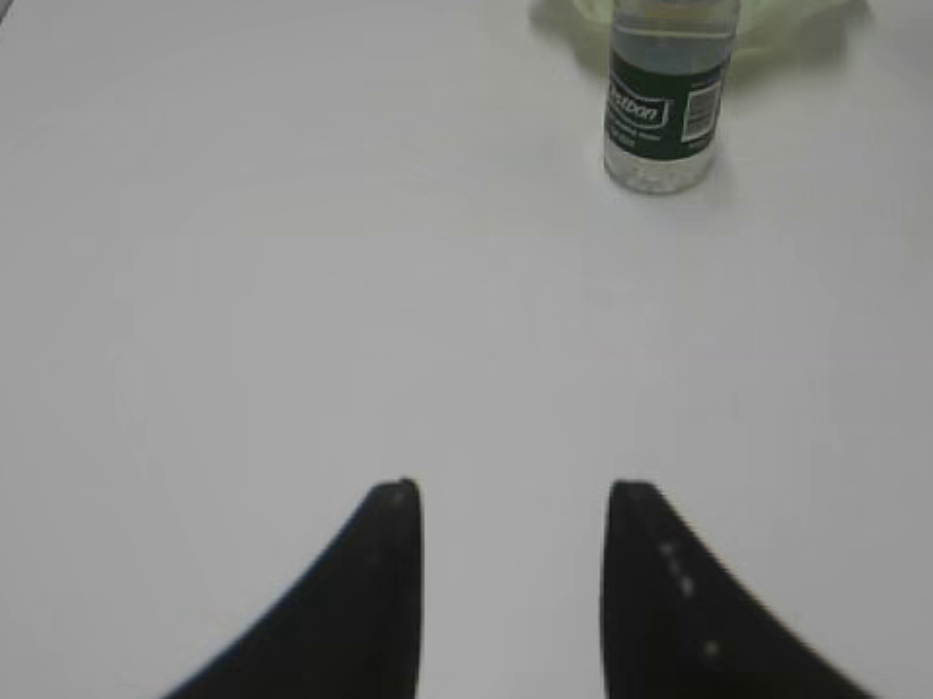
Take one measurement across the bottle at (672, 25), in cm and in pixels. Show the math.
Physical size ~ 5.5 cm
Endpoints: (615, 19), (735, 33)
Apparent size = sqrt((735 - 615)**2 + (33 - 19)**2) = 121 px
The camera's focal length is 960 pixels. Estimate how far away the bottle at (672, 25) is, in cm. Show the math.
Distance from the camera = focal length * physical size / apparent size = 960 * 5.5 / 121 = 43.6 cm
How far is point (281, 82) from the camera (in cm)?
57.8
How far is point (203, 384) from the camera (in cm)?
42.6
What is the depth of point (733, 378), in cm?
42.3
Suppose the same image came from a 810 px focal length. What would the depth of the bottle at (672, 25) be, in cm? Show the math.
Distance from the camera = focal length * physical size / apparent size = 810 * 5.5 / 121 = 36.8 cm
